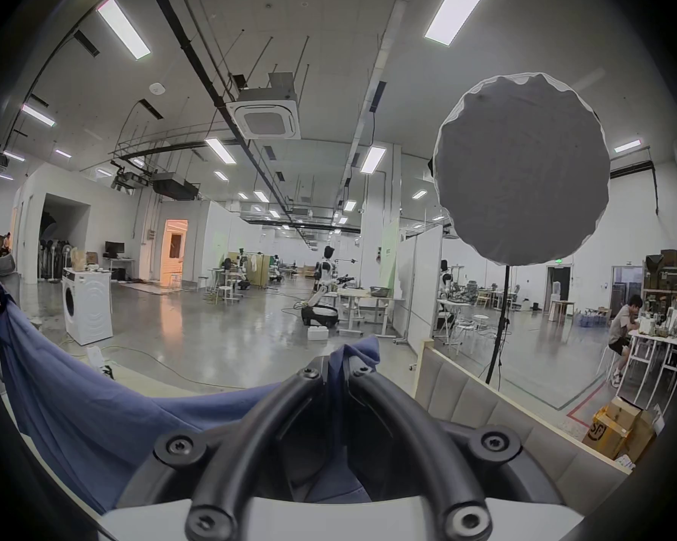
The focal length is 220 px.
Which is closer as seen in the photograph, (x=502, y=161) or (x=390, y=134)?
(x=502, y=161)

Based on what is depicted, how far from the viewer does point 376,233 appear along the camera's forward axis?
19.822 ft

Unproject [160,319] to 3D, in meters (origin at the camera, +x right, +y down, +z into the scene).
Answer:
(-3.183, 0.907, 2.934)

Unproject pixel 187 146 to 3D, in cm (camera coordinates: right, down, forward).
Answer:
(-364.1, -295.0, 377.9)

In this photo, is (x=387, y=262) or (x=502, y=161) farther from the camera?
(x=387, y=262)

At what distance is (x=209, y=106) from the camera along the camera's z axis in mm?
3881

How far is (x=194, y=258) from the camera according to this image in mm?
5866

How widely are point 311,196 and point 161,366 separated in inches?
290.34

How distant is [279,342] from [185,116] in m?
6.602

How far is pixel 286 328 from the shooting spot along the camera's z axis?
3.769 meters

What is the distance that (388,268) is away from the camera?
398.7cm

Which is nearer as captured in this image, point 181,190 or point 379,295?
point 379,295

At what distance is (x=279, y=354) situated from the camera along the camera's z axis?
2636 mm

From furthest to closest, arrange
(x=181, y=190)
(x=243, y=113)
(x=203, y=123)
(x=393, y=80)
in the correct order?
(x=181, y=190) → (x=203, y=123) → (x=393, y=80) → (x=243, y=113)

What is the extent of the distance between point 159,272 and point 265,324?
4981 millimetres

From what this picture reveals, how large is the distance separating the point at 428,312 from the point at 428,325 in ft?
0.530

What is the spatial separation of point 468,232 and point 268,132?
345.6 cm

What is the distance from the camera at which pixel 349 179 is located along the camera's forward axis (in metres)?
6.919

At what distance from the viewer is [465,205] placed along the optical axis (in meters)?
0.729

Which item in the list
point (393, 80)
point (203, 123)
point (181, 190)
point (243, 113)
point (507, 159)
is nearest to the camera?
point (507, 159)

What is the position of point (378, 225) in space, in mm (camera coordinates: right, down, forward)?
(1160, -1293, 6058)

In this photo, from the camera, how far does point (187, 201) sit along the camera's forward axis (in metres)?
5.866

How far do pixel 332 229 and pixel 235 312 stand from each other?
4.374 m
